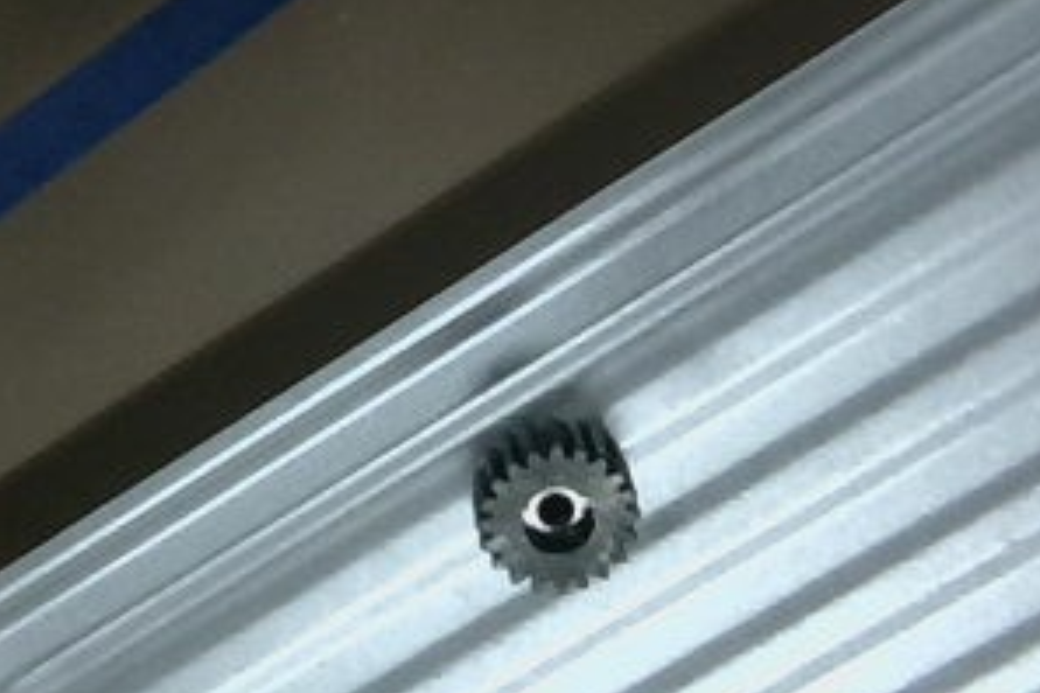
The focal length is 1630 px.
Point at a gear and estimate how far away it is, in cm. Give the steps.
Position in the image: (555, 495)
Edges: (558, 421), (558, 589)
Apparent size = 589 - 421 = 168 px
Actual size ≈ 2.2 cm
Distance from the camera = focal length * actual size / apparent size = 1630 * 2.2 / 168 = 21.3 cm
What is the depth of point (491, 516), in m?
0.212
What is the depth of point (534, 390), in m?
0.223
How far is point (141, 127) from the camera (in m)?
0.222
